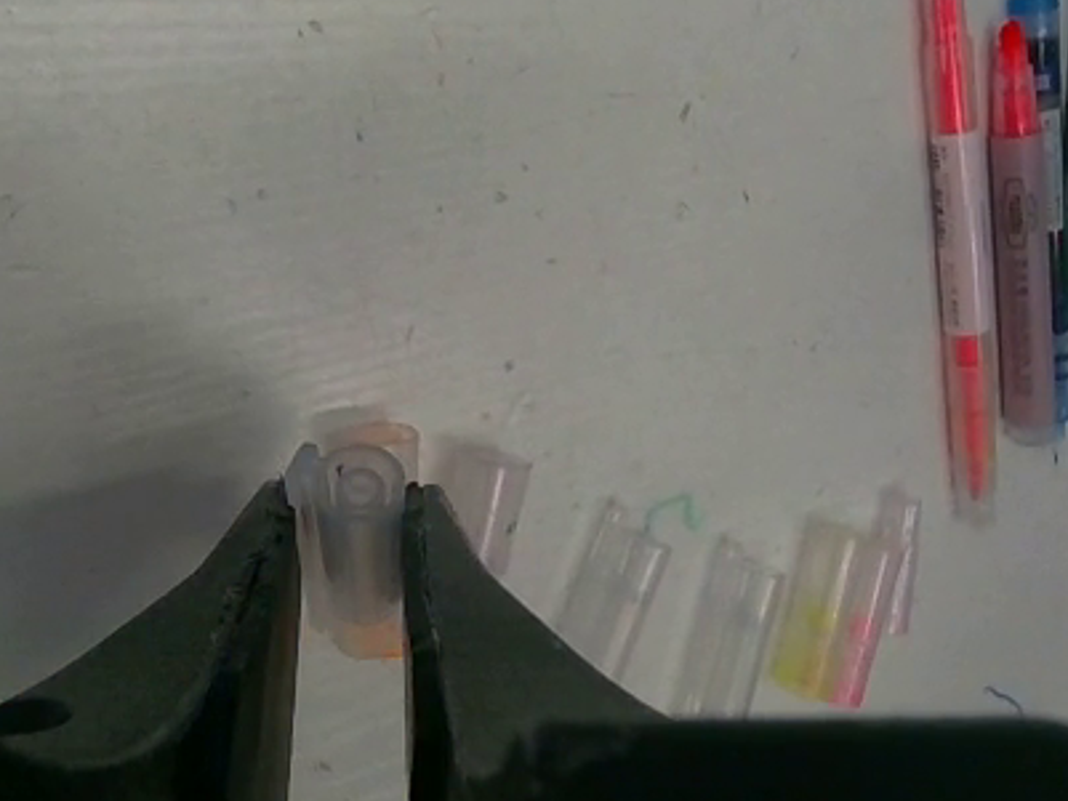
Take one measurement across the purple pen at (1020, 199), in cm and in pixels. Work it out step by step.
True span ≈ 10.5 cm
Edges: (1011, 22), (1033, 442)
Span in the image = √((1033 − 1011)² + (442 − 22)²) = 421 px
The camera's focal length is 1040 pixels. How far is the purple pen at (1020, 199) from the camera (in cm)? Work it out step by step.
Depth = focal length × true span / span in the image = 1040 × 10.5 / 421 = 25.9 cm
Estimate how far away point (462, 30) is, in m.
0.173
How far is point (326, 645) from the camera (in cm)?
18.0
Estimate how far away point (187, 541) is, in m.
0.165
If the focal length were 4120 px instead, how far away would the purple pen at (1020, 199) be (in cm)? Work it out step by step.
Depth = focal length × true span / span in the image = 4120 × 10.5 / 421 = 102.8 cm
